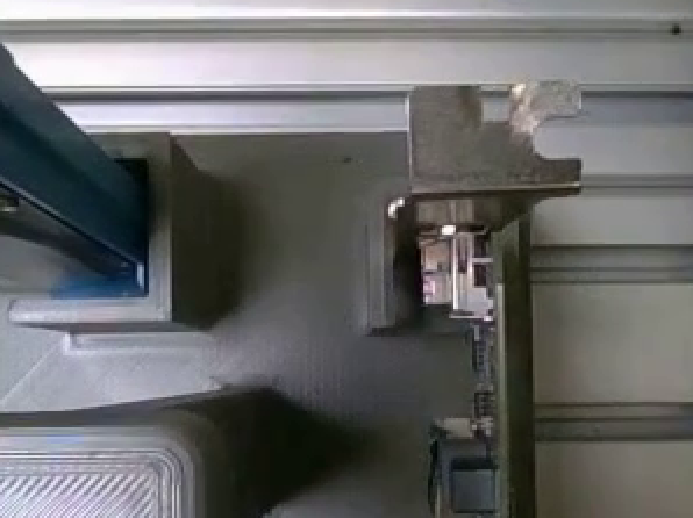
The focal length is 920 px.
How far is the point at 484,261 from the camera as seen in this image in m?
0.136

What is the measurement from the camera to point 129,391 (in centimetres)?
21.6

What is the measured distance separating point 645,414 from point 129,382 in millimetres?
124

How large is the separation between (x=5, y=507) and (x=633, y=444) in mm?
173

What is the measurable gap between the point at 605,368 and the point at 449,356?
0.039m

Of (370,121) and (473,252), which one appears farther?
(370,121)

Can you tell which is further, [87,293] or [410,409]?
[410,409]

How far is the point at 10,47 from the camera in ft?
0.768

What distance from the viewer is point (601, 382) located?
21.9cm

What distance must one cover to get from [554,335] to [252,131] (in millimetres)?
89

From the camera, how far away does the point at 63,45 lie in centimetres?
23.4

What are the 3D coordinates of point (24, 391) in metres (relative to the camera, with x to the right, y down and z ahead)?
(-0.076, 0.031, 0.216)

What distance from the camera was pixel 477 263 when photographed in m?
0.136

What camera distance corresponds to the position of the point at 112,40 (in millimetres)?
234

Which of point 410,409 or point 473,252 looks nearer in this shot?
point 473,252

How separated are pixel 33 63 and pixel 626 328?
0.523 feet

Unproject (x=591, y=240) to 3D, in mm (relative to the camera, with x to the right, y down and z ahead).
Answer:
(60, -4, 223)

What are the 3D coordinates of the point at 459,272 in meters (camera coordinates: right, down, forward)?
(0.017, 0.002, 0.138)

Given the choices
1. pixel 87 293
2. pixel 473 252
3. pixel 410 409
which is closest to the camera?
pixel 473 252

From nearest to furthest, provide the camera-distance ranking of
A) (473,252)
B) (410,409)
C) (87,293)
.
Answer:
(473,252) < (87,293) < (410,409)

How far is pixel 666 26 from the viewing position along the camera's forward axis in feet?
0.751

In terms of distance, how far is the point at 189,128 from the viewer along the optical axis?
0.230m
